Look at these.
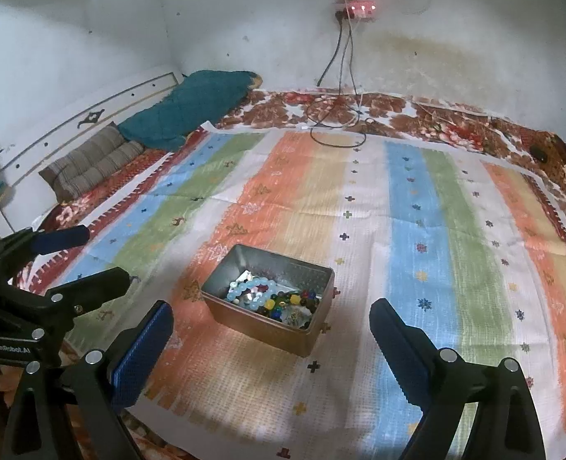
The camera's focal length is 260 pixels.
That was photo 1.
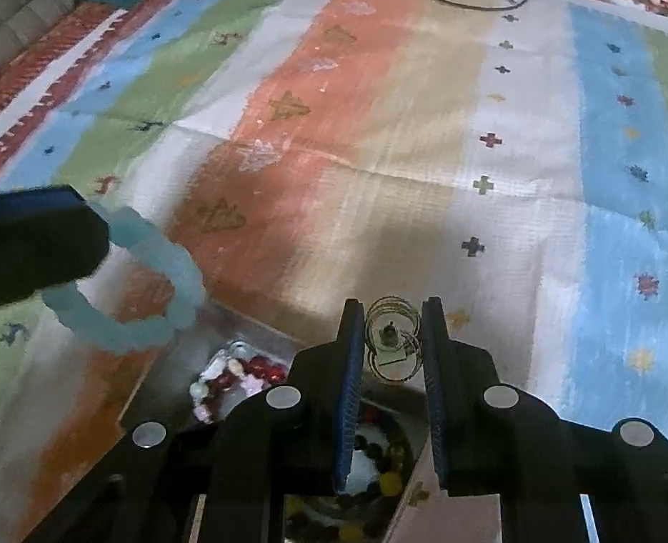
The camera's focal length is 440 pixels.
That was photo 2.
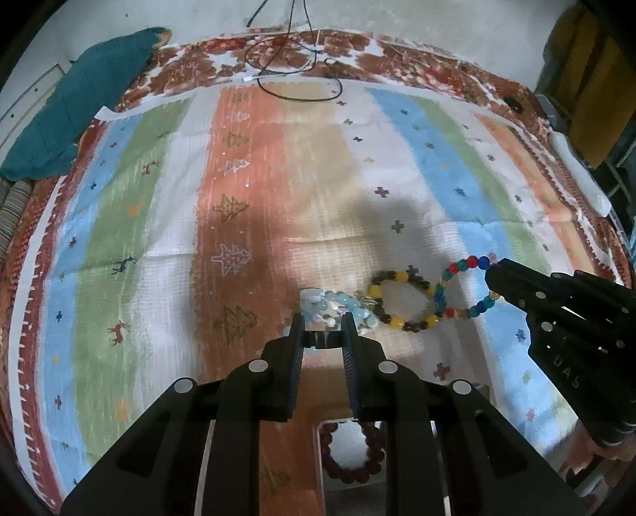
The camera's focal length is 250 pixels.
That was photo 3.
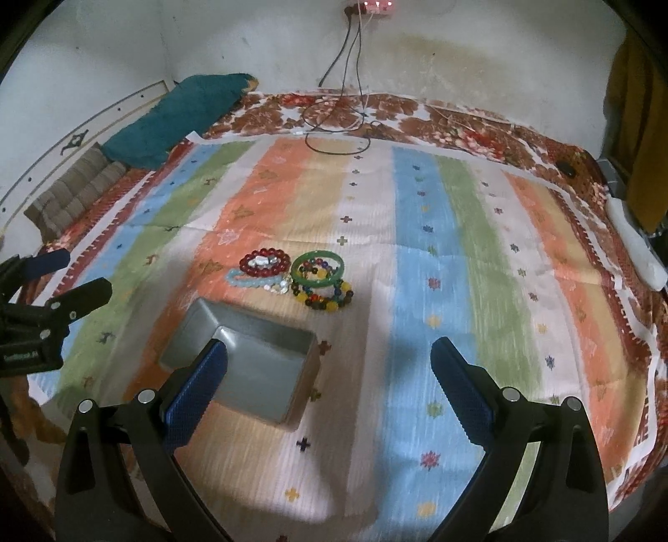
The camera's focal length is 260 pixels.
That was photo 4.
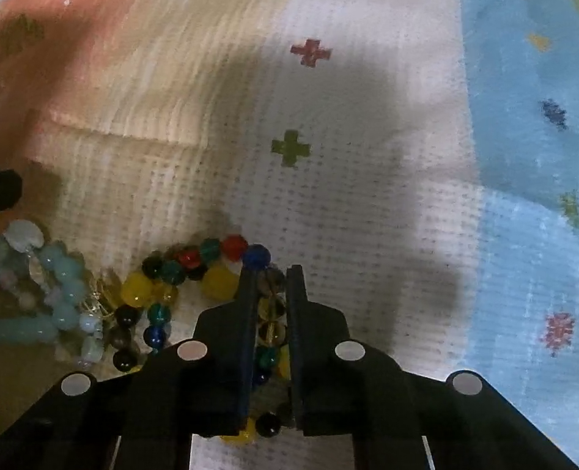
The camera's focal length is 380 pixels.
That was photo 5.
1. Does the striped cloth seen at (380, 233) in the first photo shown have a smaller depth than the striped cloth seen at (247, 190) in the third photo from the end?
No.
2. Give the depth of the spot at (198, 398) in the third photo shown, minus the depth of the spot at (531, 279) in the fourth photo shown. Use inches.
-11.3
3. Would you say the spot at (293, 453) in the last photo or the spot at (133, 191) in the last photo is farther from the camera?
spot at (133, 191) in the last photo
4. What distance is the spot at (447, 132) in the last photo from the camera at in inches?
6.2
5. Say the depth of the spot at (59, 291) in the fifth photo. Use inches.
5.5
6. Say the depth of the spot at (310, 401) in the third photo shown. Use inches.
7.4
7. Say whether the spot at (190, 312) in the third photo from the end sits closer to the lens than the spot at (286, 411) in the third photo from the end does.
No.
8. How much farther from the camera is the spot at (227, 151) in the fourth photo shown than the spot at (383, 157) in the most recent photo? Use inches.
18.5
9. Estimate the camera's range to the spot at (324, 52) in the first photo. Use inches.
35.1
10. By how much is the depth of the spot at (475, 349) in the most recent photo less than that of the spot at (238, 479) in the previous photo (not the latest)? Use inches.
1.7
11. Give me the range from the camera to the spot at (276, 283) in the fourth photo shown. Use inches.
13.7
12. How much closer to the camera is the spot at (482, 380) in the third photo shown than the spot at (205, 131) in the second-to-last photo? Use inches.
20.4
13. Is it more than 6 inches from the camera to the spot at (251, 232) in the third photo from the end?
Yes.
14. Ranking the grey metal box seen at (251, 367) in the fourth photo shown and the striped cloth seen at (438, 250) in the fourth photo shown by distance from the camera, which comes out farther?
striped cloth
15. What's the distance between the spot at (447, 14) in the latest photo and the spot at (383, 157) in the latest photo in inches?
4.4
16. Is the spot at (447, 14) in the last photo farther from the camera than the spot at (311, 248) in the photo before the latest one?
No.
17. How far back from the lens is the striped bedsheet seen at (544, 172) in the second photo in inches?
12.8
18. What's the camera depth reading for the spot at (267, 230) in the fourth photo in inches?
16.3
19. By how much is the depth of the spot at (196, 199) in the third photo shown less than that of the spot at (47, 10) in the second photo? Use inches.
12.2
